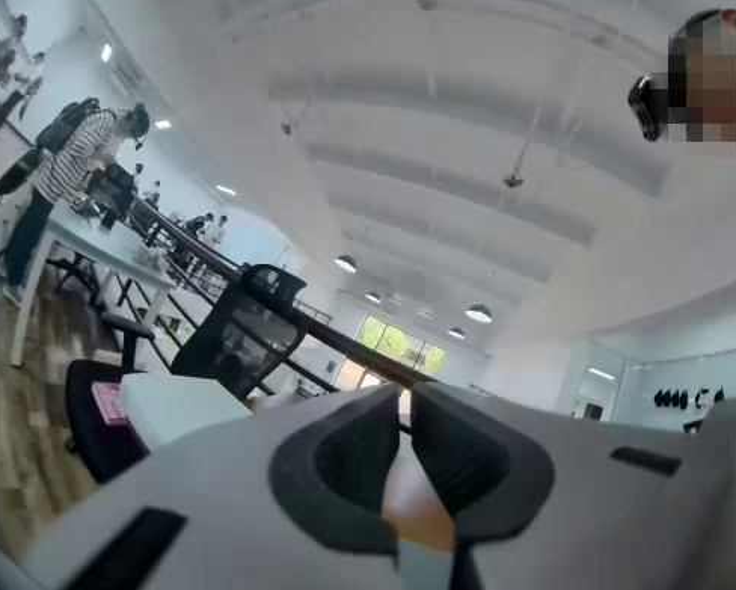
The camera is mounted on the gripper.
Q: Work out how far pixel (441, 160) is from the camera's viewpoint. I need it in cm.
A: 280.5
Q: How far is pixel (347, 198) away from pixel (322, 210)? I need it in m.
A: 0.882
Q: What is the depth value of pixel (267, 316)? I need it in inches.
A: 34.7
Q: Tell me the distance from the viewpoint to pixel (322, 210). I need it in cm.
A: 556.3
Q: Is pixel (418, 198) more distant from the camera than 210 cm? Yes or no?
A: Yes
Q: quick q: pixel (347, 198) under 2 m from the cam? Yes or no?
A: No
